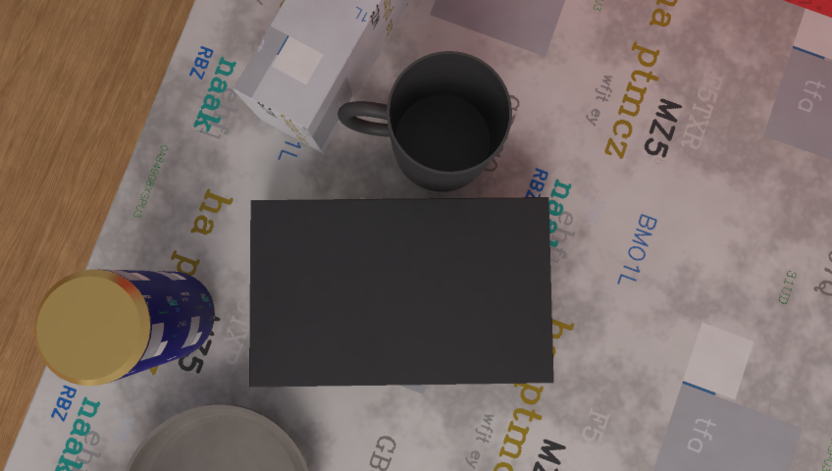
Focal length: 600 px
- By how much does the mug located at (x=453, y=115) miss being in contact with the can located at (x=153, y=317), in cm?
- roughly 15.8 centimeters
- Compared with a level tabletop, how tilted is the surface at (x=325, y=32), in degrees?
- roughly 0 deg
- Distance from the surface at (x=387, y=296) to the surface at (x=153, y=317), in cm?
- roughly 15.0 centimeters
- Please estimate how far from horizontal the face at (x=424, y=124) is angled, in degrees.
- roughly 0 deg
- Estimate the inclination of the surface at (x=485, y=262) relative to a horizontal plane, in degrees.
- roughly 0 deg
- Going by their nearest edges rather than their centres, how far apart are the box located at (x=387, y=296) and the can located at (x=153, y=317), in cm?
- roughly 3.6 centimeters
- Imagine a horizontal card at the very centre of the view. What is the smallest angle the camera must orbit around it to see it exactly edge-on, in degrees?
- roughly 86 deg
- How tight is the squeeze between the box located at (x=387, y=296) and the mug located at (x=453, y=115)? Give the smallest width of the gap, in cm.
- roughly 0.9 centimeters
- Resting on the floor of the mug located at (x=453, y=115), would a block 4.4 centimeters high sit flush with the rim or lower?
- yes
